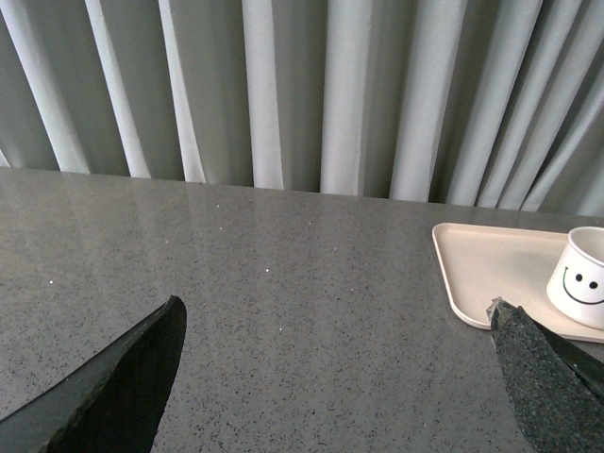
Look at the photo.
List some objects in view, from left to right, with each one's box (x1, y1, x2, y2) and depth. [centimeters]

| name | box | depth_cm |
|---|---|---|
| gray curtain | [0, 0, 604, 215] | 57.7 |
| beige tray | [432, 224, 604, 343] | 52.2 |
| white smiley face mug | [546, 226, 604, 329] | 41.4 |

